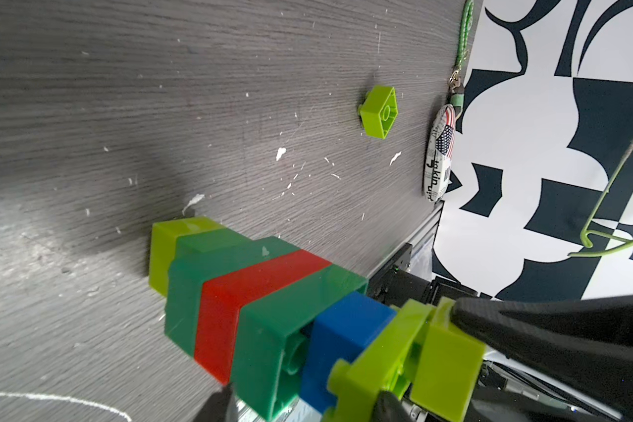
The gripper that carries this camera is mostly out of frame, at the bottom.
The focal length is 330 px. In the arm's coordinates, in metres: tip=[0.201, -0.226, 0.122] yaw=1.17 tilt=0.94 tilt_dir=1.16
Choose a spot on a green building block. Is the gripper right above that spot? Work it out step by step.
Green building block: pixel (253, 308)
Spot straight below the gripper: (265, 390)
Error right in the picture ~ 0.013 m (measured parallel to the ground, though from here the point appears left of the landing spot)
Error up in the picture ~ 0.014 m
Picture right, in the arm's axes = (cos(yaw), sin(yaw)) = (cos(1.17), sin(1.17)) = (0.390, 0.921)
Picture up, in the arm's axes = (-sin(yaw), cos(yaw)) = (-0.921, 0.390)
Move = error right * picture right + error up * picture up = 0.013 * (0.390, 0.921) + 0.014 * (-0.921, 0.390) = (-0.008, 0.017) m
Goal = tip + move = (0.201, -0.226) + (-0.008, 0.017) = (0.193, -0.209) m
Length of the move = sqrt((-0.008)**2 + 0.017**2) = 0.019 m
Lined up (within 0.02 m)? 0.019 < 0.02, so yes
